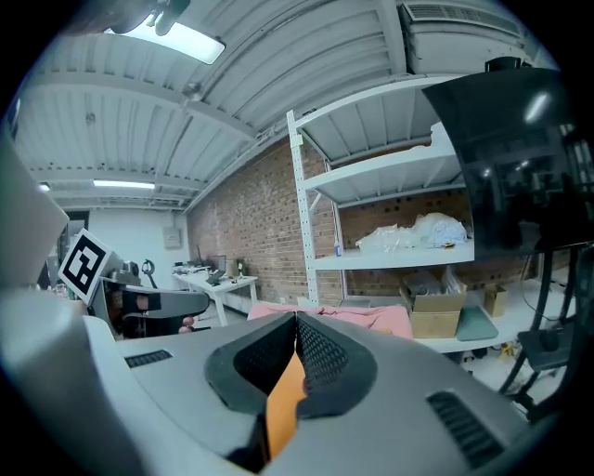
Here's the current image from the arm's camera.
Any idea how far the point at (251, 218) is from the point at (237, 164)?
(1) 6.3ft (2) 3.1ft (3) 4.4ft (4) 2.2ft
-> (2)
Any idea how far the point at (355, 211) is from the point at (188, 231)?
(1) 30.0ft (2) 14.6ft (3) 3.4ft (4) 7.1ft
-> (2)
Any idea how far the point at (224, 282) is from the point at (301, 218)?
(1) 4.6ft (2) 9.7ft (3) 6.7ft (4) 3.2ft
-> (1)
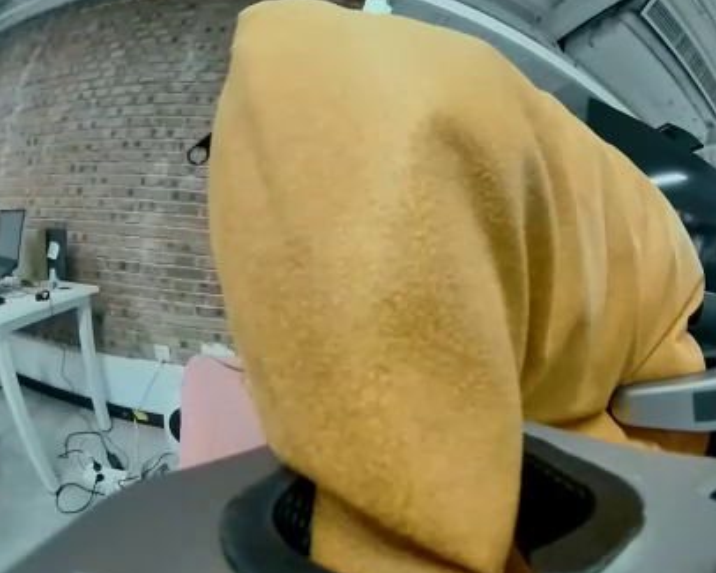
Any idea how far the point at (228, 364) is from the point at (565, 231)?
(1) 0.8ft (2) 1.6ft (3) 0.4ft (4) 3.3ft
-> (2)
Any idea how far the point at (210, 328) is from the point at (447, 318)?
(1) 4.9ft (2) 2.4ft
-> (1)
